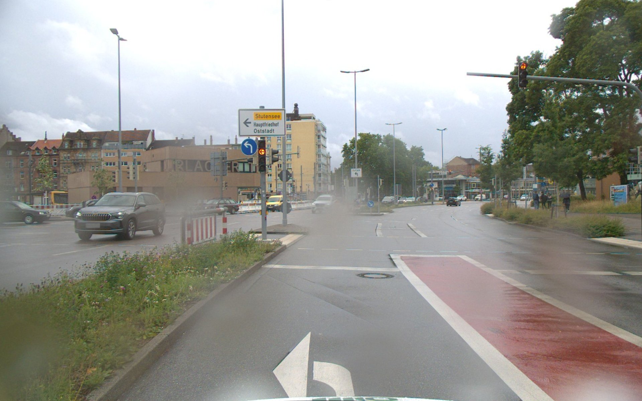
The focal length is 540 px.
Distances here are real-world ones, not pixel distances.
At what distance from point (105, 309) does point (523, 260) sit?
1071 centimetres

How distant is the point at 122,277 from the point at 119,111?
3326 centimetres

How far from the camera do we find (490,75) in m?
18.7

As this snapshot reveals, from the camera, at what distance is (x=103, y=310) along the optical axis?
21.4 ft

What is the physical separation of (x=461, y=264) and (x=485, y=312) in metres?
5.50

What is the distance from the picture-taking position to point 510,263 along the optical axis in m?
12.9

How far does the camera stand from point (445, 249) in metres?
16.5

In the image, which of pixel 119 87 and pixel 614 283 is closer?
pixel 614 283

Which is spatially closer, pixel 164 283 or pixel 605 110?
pixel 164 283

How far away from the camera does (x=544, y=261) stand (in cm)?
1339

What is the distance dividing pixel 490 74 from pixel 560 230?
935cm

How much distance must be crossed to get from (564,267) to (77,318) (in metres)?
11.0

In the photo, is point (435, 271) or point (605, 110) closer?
point (435, 271)

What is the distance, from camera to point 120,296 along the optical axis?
6555mm

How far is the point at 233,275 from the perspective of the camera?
938 centimetres

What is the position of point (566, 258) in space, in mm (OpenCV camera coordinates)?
(6254, 1507, 14023)

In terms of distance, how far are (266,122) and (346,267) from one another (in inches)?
351

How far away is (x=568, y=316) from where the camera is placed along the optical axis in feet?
23.5

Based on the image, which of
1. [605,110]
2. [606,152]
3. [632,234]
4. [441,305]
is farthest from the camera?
[605,110]

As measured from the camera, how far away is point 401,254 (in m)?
14.9

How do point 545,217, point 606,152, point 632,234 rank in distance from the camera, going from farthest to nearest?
point 606,152, point 545,217, point 632,234

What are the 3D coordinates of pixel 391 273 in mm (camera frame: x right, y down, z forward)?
(1344, 1501, 11113)

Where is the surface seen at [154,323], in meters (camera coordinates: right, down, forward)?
(-1.86, 1.31, 5.87)
